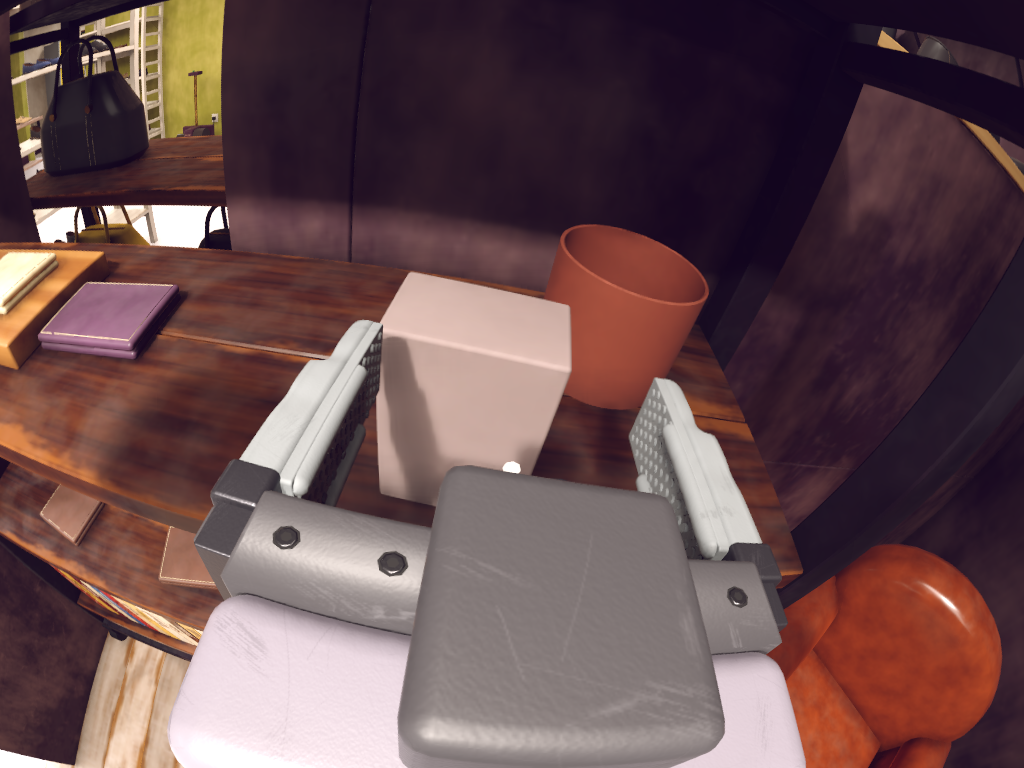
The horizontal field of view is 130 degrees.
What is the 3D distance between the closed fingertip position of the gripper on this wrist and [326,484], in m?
0.074

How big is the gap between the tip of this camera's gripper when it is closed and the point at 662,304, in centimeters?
16.5

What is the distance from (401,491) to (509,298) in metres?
0.124

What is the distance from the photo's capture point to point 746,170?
0.370 metres

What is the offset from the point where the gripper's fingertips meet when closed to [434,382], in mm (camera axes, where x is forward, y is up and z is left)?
(30, 0, 33)

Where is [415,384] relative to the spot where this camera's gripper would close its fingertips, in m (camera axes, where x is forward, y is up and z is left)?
(0.032, 0.000, 0.042)

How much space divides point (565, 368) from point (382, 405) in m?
0.085

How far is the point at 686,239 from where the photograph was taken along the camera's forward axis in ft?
1.401

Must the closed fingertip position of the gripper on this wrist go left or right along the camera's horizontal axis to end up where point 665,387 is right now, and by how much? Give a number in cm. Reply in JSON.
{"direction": "right", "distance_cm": 5.2}

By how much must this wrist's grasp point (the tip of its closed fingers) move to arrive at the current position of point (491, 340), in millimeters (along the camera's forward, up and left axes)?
(22, 17, 9)

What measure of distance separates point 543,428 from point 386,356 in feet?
0.247

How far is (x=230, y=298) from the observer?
1.161 ft

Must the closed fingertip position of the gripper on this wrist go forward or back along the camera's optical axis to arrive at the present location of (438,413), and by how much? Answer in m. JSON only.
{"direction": "forward", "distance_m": 0.042}

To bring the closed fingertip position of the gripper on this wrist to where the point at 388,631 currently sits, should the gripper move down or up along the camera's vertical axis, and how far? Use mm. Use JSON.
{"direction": "down", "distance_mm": 36}

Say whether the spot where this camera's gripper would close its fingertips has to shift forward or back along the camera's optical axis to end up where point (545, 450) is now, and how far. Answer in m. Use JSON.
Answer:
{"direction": "forward", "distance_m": 0.145}

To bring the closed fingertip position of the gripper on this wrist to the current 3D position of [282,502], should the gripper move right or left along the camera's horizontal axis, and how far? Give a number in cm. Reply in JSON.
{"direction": "left", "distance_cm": 4.0}

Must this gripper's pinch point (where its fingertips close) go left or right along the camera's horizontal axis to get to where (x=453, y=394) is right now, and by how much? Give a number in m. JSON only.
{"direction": "left", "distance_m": 0.026}

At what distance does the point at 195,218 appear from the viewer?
2.500 m

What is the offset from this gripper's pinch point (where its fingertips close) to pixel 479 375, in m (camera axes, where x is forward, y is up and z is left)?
(0.025, 0.003, 0.014)

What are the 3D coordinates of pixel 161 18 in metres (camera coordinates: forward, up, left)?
(2.666, 3.971, 3.808)
